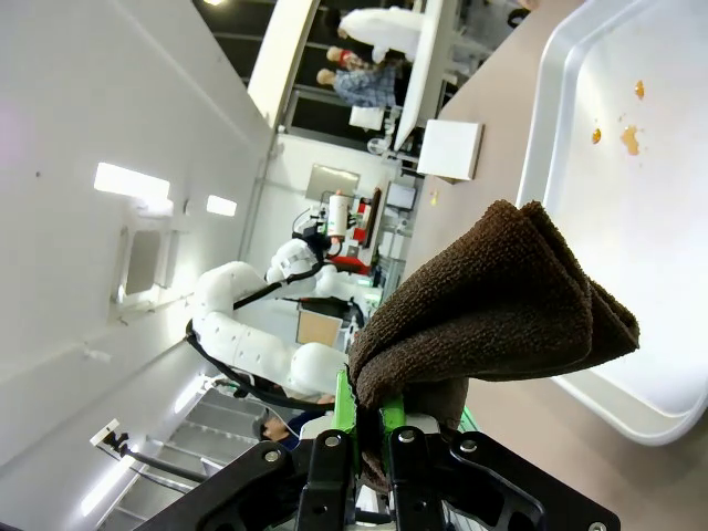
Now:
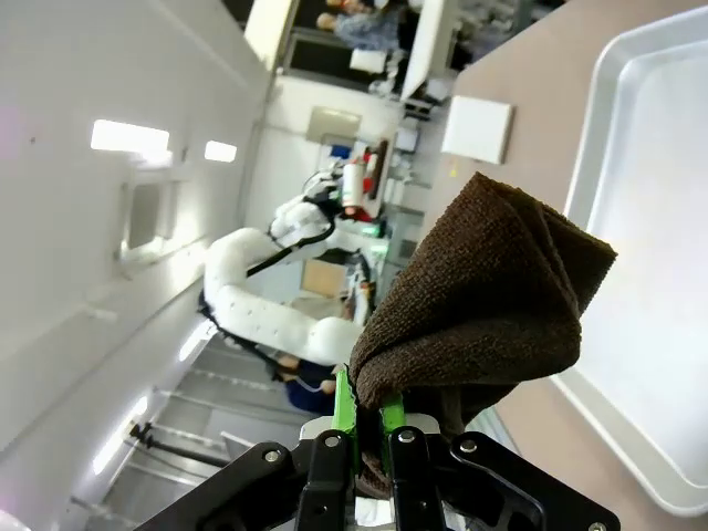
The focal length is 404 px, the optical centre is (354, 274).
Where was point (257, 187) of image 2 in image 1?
[256, 243]
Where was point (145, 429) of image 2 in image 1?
[119, 439]
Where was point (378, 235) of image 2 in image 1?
[372, 285]
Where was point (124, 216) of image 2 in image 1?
[123, 260]
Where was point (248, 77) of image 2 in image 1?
[250, 133]
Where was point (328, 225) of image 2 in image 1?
[316, 261]
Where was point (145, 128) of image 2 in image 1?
[147, 176]
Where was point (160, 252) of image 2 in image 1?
[158, 301]
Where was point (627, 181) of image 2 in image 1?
[575, 153]
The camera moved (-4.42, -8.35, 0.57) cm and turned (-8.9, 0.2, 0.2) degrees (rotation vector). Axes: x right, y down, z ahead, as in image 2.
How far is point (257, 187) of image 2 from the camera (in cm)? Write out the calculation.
Match in image 1: (256, 243)
Lens distortion: small
With the camera's turn undone = (256, 243) rotated by (8.9, -0.2, -0.2) degrees = (252, 179)
Disparity in y = 179 - 187 = -8 px, too small to triangulate
Estimated depth ≈ 589.3 cm
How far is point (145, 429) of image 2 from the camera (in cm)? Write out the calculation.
Match in image 1: (119, 439)
Lens distortion: too large to triangulate
Estimated depth ≈ 64.7 cm
